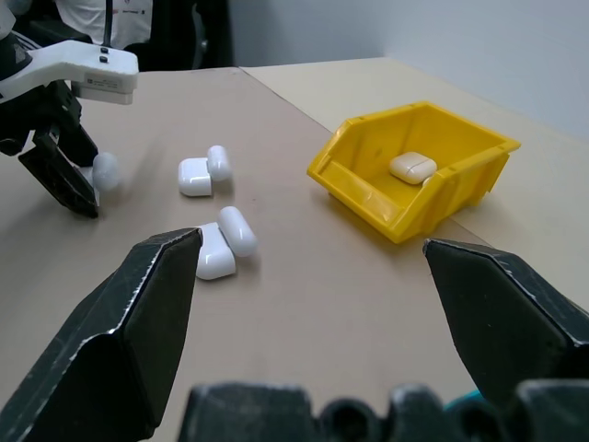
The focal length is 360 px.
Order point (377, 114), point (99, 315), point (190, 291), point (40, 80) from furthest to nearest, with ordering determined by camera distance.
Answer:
point (377, 114)
point (40, 80)
point (190, 291)
point (99, 315)

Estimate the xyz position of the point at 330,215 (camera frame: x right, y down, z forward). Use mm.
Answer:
(39, -5, 350)

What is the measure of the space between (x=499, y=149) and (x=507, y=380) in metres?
0.320

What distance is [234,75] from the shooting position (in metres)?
0.647

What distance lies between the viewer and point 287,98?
1.926ft

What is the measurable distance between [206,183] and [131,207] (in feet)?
0.232

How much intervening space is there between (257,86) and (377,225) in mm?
433

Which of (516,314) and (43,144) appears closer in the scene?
(516,314)

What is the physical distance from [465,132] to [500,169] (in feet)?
0.180

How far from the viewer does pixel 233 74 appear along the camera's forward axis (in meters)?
0.656

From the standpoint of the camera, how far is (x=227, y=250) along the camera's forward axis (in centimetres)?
26.7

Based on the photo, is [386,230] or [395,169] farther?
[395,169]

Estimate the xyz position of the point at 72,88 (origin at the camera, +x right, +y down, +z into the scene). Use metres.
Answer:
(-0.155, -0.094, 0.256)

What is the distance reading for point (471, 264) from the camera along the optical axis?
0.079 meters

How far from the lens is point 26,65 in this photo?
0.767ft

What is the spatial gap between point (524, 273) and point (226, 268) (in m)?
0.215

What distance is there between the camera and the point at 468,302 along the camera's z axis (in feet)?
0.264

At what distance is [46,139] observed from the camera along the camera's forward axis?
0.250 metres

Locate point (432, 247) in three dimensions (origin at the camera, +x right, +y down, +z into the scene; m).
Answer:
(0.038, 0.007, 0.096)

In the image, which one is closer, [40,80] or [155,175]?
[40,80]

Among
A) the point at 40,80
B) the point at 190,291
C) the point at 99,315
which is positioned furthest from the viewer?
the point at 40,80

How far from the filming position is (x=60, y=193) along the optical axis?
277 mm

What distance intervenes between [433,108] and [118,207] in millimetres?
338
